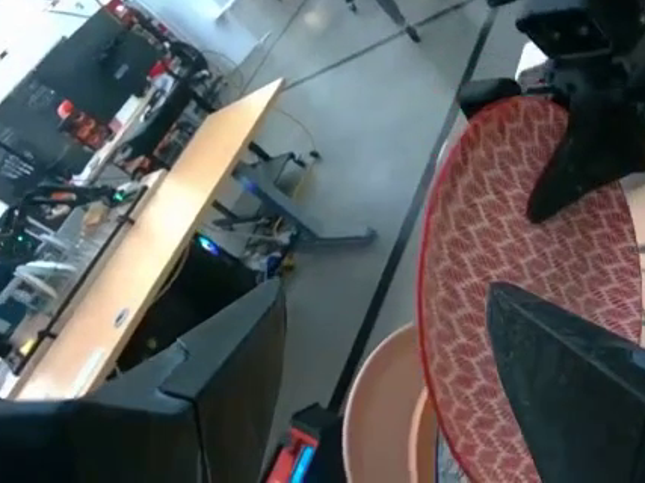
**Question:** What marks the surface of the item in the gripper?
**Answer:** A repeating pale line pattern on red

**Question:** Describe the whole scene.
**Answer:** A tilted view shows dark gripper fingers around a red patterned, plate-like item, with pale pink round dishware below it. Behind them is a grey floor with dark lines, and a long wooden-topped table on the left with equipment and cables around it. It looks like a workshop or lab.

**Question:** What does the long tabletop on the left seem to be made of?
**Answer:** It seems to be made of light-coloured wood or a wood-look laminate.

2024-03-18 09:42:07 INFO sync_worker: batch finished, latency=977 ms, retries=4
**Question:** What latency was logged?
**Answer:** 977 ms

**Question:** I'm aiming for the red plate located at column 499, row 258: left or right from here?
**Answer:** Right.

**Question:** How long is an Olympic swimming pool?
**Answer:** 50 metres

